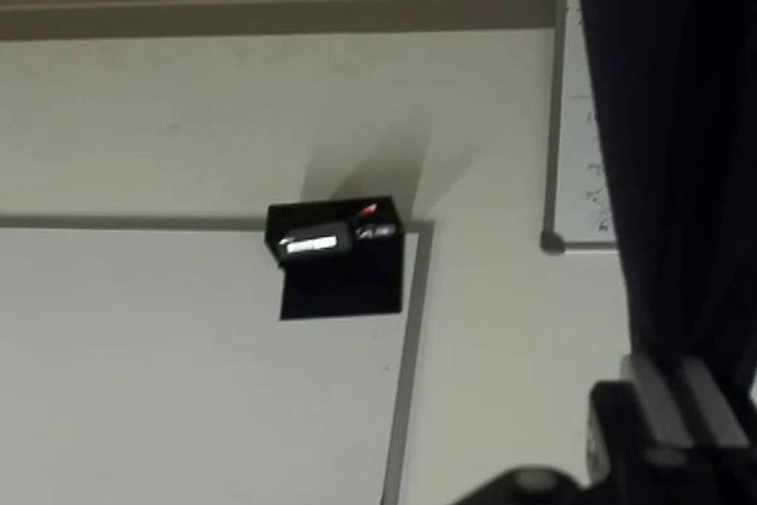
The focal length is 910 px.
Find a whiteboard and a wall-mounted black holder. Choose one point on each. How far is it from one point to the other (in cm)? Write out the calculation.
Whiteboard: at (5, 488), depth ≈ 140.3 cm
Wall-mounted black holder: at (342, 258), depth ≈ 144.3 cm
Offset across the image ≈ 62.1 cm
Depth offset = 144.3 - 140.3 = 4.0 cm
Straight-line distance = √(offset across the image² + depth offset²) = √(62.1² + 4.0²) = 62.2 cm
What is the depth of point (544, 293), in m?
1.40
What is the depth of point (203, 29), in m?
1.88
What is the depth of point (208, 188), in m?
1.63
